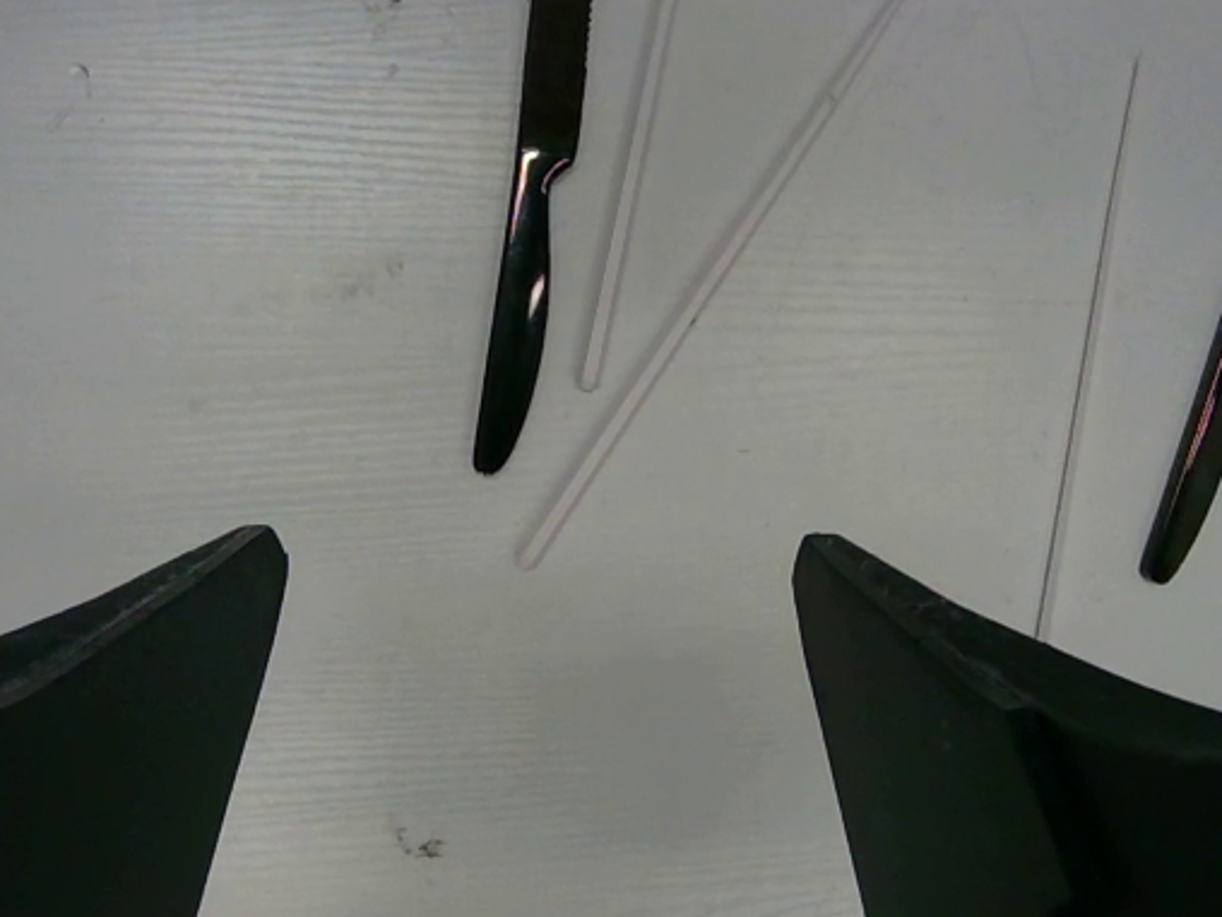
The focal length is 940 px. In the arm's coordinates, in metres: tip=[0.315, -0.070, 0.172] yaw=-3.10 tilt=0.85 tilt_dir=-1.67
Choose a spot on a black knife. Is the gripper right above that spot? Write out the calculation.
Black knife: pixel (537, 188)
Going straight down, the gripper lands at: (482, 477)
Error right in the image ≈ 0.017 m
Error up in the image ≈ 0.091 m
Image right, in the arm's axes = (cos(yaw), sin(yaw)) = (cos(-3.10), sin(-3.10)) = (-0.999, -0.042)
Image up, in the arm's axes = (-sin(yaw), cos(yaw)) = (0.042, -0.999)
Move = error right · image right + error up · image up = 0.017 · (-0.999, -0.042) + 0.091 · (0.042, -0.999) = (-0.013, -0.092) m
New position = tip + move = (0.315, -0.070) + (-0.013, -0.092) = (0.302, -0.162) m
Distance to move = √((-0.013)² + (-0.092)²) = 0.093 m
Lined up (within 0.02 m)? 0.093 ≥ 0.02, so no
